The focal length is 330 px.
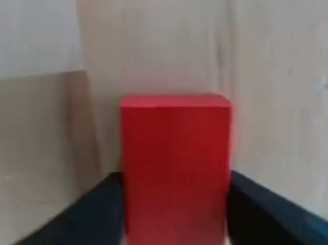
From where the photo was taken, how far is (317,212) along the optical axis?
10.8 cm

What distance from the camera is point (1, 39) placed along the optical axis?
3.55 inches

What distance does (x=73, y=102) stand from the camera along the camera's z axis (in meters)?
0.096

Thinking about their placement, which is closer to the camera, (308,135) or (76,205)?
(76,205)

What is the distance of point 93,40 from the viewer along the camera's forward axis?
91mm

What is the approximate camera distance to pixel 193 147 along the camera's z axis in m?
0.085

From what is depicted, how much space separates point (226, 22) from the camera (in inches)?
3.55

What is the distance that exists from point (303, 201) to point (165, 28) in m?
0.069

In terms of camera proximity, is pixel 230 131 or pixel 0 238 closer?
pixel 230 131

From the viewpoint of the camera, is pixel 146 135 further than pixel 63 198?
No

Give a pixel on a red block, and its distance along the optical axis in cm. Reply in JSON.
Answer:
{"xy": [176, 188], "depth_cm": 8.8}

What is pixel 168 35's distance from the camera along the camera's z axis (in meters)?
0.091

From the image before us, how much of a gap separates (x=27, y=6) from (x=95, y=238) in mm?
64

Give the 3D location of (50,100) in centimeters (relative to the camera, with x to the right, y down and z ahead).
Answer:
(-3.4, -0.6, 9.5)

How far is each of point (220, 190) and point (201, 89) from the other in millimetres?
29

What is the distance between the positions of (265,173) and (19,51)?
0.268 ft

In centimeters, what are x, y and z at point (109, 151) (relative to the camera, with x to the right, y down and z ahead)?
(-1.7, 0.9, 10.0)

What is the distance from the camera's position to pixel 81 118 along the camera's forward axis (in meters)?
0.097
